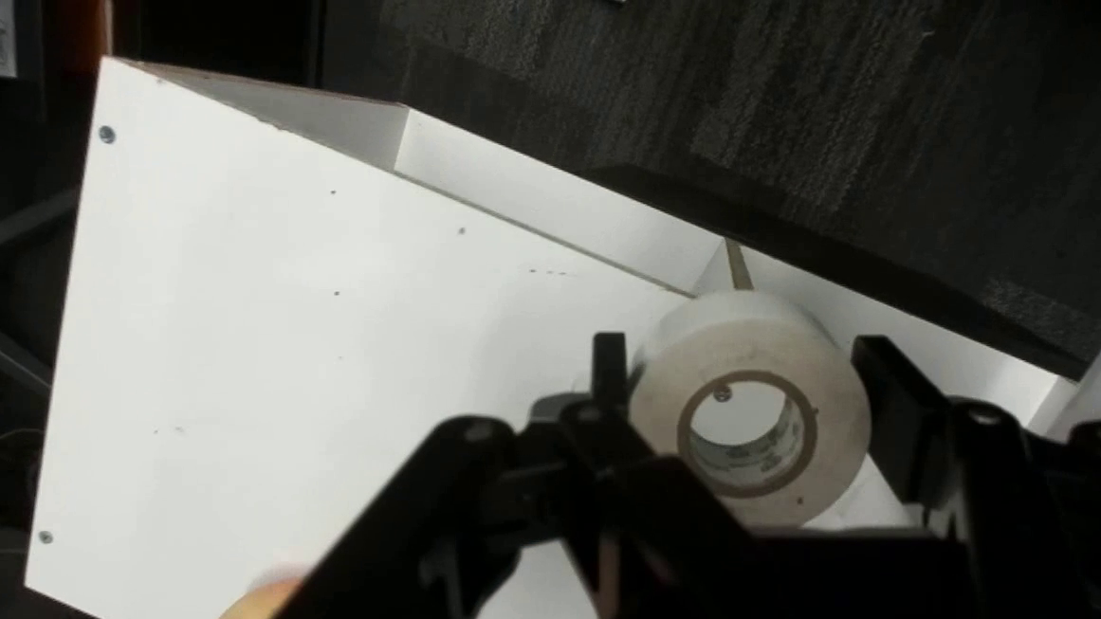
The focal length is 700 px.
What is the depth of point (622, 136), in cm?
106.2
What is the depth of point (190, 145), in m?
0.310
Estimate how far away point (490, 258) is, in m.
0.304
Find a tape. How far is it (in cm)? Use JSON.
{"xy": [747, 401], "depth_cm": 30.5}
